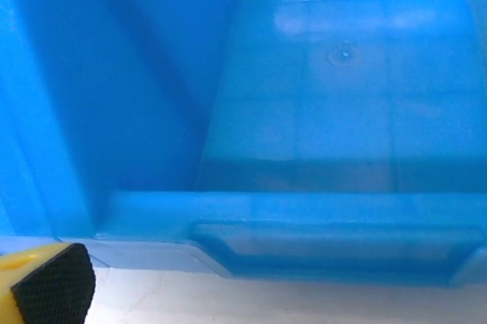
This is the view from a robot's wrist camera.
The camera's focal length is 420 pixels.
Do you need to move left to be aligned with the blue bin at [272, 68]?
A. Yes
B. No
A
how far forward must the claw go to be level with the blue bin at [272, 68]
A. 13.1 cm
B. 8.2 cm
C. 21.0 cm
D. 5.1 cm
A
